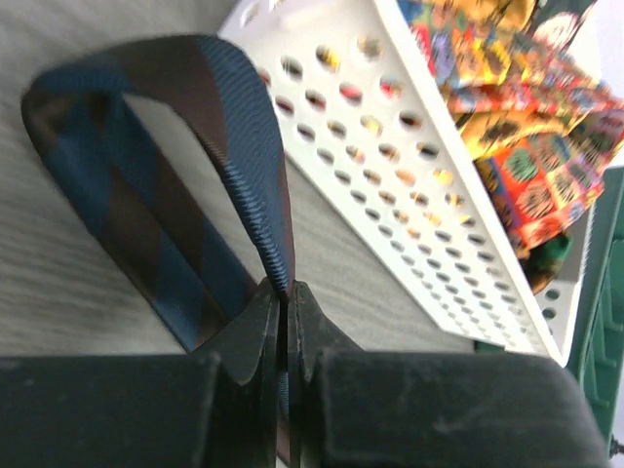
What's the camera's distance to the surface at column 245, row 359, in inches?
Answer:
3.0 inches
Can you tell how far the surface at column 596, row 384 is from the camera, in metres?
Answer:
0.517 metres
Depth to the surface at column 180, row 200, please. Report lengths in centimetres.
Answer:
14.9 centimetres
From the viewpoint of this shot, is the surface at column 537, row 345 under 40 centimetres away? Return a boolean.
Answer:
true
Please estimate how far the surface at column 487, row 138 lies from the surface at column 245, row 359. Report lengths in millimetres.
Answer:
178 millimetres
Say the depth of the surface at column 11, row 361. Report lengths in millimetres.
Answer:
33 millimetres
